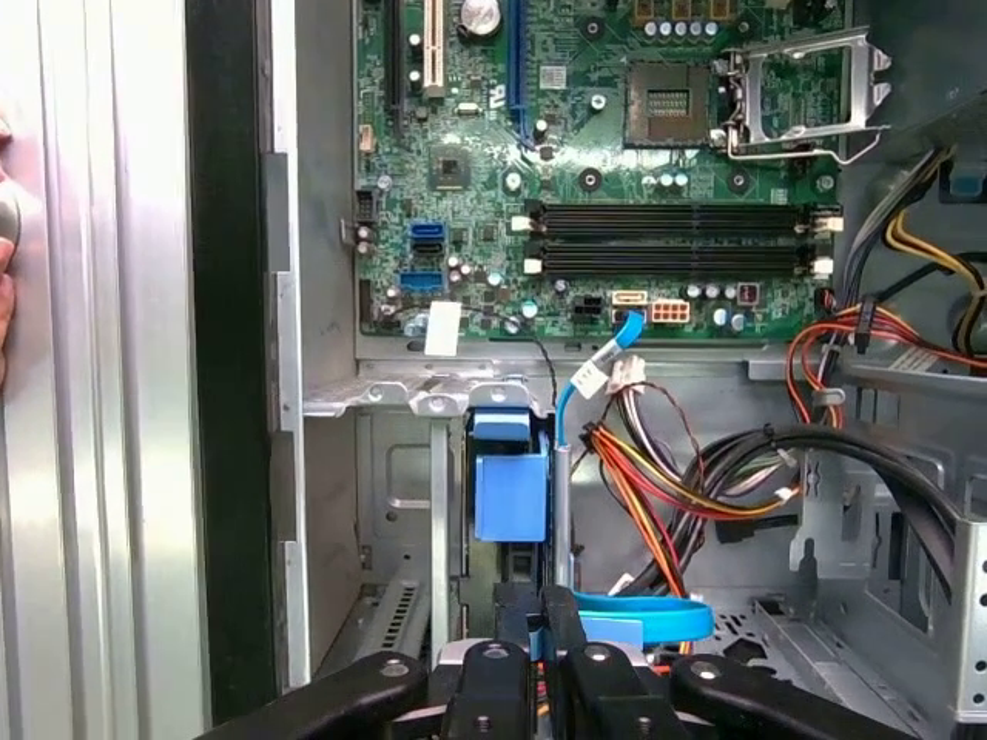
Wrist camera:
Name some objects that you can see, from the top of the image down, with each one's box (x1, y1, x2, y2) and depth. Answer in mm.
1. green motherboard: [353, 0, 845, 342], 310 mm
2. silver metal panel: [0, 0, 208, 740], 357 mm
3. silver metal panel: [295, 0, 356, 388], 270 mm
4. metal computer case: [268, 0, 987, 738], 339 mm
5. silver metal panel: [270, 2, 312, 688], 176 mm
6. silver metal panel: [356, 333, 785, 379], 326 mm
7. silver metal panel: [305, 373, 547, 418], 180 mm
8. blue plastic drive bracket: [472, 409, 531, 442], 174 mm
9. silver metal panel: [358, 412, 430, 583], 340 mm
10. silver metal panel: [305, 415, 362, 666], 284 mm
11. silver metal panel: [429, 421, 452, 664], 184 mm
12. blue plastic drive bracket: [475, 433, 549, 543], 182 mm
13. silver metal panel: [551, 444, 574, 587], 191 mm
14. silver metal panel: [790, 455, 878, 580], 278 mm
15. silver metal panel: [355, 561, 432, 658], 285 mm
16. silver metal panel: [817, 581, 953, 737], 253 mm
17. silver metal panel: [756, 606, 915, 731], 283 mm

